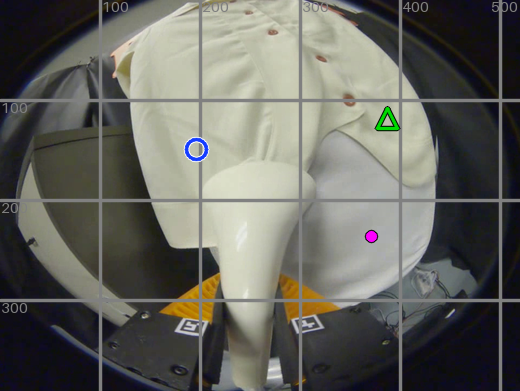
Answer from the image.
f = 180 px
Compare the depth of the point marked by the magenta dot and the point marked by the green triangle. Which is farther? the point marked by the magenta dot
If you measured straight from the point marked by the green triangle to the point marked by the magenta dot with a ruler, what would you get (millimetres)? 163 millimetres
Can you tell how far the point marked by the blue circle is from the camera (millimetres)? 175 millimetres
